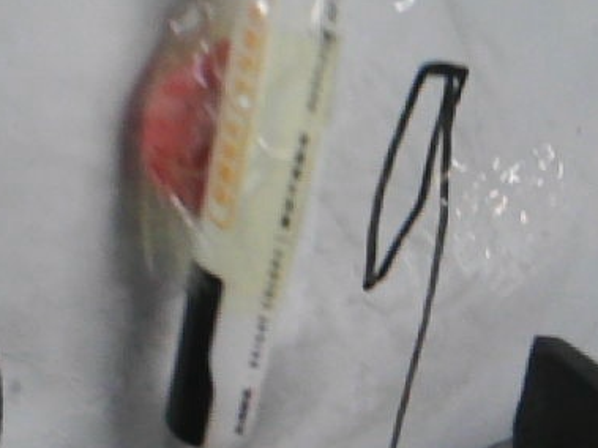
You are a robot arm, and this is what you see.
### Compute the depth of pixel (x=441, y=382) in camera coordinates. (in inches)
8.5 in.

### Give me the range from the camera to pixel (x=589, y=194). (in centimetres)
22.3 cm.

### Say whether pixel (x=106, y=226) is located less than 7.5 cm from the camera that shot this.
No.

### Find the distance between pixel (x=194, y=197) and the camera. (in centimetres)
13.4 cm.

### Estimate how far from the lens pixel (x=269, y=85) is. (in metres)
0.112 m.

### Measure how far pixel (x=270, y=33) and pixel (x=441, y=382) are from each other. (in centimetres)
13.5 cm.

